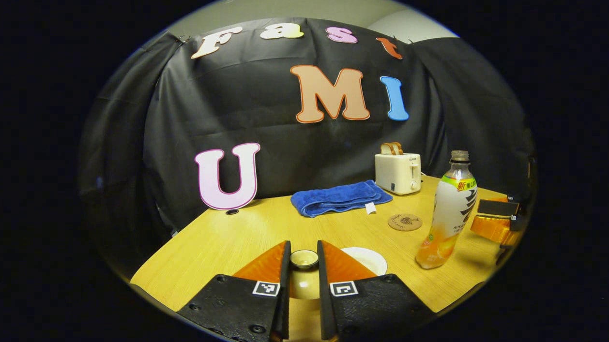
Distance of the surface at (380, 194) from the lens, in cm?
The depth of the surface at (380, 194) is 57.0 centimeters.
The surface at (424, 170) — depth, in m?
The z-distance from the camera to the surface at (424, 170) is 0.888 meters.
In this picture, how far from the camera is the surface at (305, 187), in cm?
From the lens, the surface at (305, 187) is about 76.4 centimeters away.
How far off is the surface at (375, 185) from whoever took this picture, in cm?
The estimated depth of the surface at (375, 185) from the camera is 68.8 centimeters.
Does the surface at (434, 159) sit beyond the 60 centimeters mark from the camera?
Yes
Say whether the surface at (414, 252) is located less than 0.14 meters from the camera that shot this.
No
